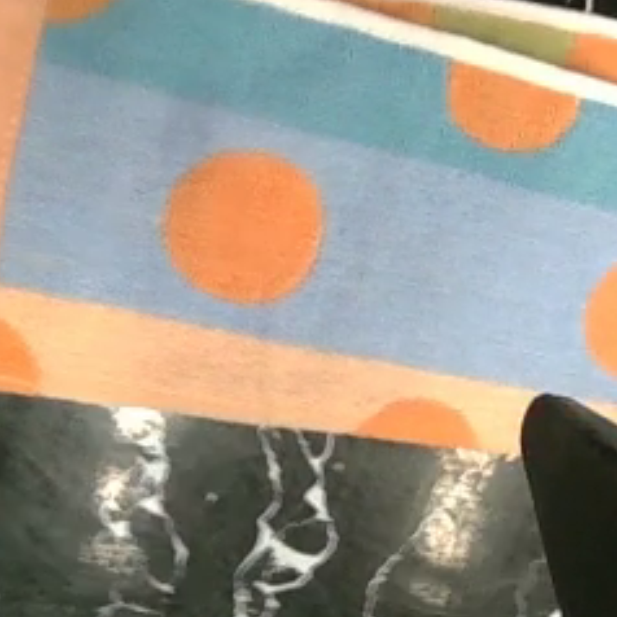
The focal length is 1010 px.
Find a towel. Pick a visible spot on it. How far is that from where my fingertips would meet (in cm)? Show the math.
Where the fingertips would meet: pixel (244, 413), depth ≈ 14.9 cm
Towel: pixel (250, 187), depth ≈ 27.2 cm
Forward = object depth - fingertip depth = 27.2 - 14.9 = 12.3 cm
Right of the fingertips ≈ 0.0 cm
Down from the fingertips ≈ -4.4 cm
Total distance = √(forward² + right² + down²) = √(12.3² + 0.0² + (-4.4)²) = 13.1 cm
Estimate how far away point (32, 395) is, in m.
0.28
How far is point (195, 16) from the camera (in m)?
0.25
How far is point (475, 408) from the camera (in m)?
0.31
